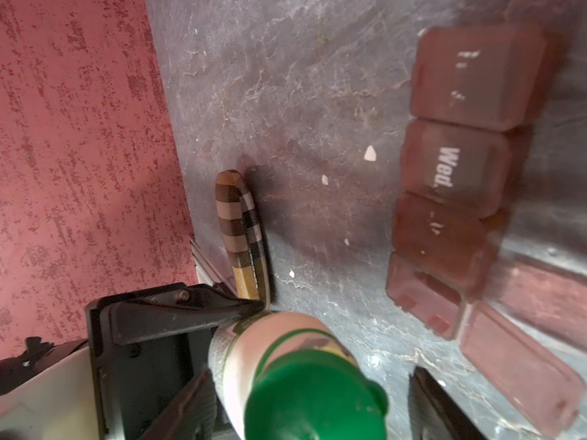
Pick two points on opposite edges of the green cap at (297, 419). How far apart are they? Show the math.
True size ≈ 3.6 cm
Edges: (244, 419), (384, 419)
Size in the image = 384 - 244 = 140 px
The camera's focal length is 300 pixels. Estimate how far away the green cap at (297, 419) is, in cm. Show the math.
Distance from the camera = focal length * true size / size in the image = 300 * 3.6 / 140 = 7.7 cm
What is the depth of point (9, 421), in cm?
11.1
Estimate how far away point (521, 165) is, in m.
0.110
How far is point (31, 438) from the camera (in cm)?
11.7
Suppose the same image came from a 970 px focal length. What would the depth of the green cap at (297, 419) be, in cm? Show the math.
Distance from the camera = focal length * true size / size in the image = 970 * 3.6 / 140 = 24.9 cm
